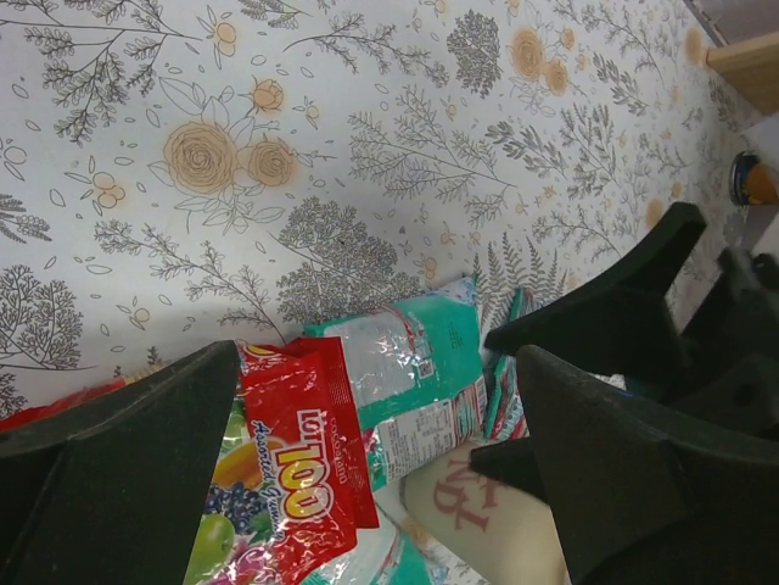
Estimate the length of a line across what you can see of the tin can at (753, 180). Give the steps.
Actual size ≈ 6.7 cm
Edges: (752, 152), (754, 203)
Size in the image = √((754 - 752)² + (203 - 152)²) = 51 px
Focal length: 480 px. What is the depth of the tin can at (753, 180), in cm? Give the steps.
Depth = focal length × actual size / size in the image = 480 × 6.7 / 51 = 63.1 cm
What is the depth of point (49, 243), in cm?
23.2
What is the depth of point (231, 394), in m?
0.15
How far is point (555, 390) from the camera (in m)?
0.12
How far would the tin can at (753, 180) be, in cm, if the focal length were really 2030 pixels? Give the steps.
Depth = focal length × actual size / size in the image = 2030 × 6.7 / 51 = 266.7 cm
